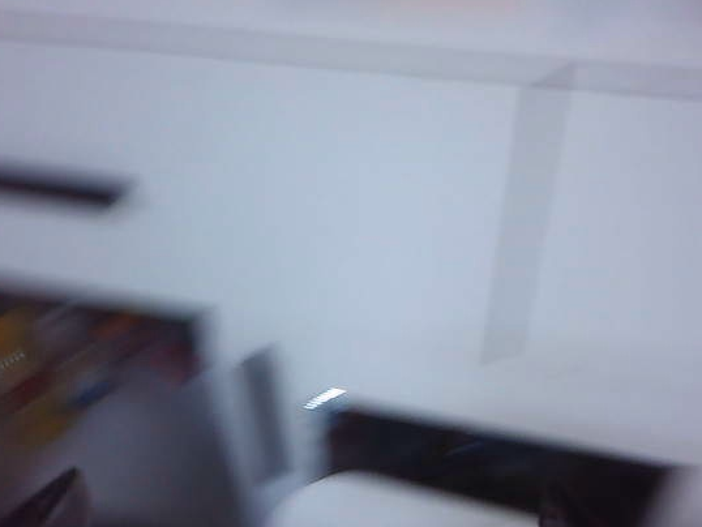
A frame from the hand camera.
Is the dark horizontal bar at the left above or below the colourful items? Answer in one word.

Above

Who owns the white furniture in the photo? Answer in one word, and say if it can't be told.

Unknown

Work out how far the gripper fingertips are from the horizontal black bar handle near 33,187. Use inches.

13.6

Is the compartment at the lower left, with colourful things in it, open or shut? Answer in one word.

Open

